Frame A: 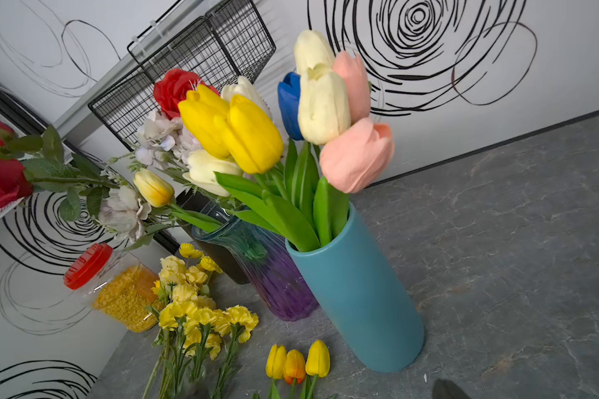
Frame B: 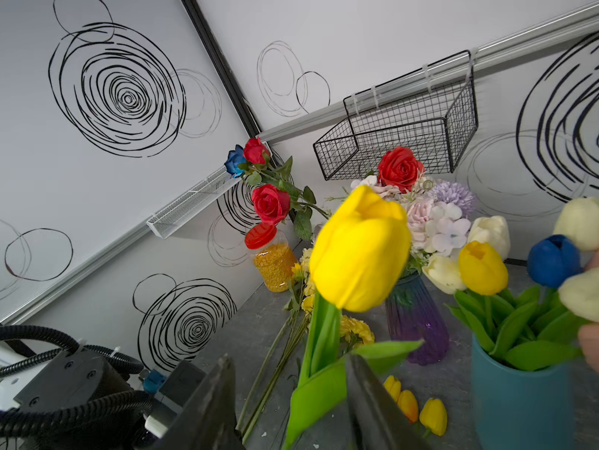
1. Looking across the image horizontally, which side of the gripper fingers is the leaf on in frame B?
Right
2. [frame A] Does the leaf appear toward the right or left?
Left
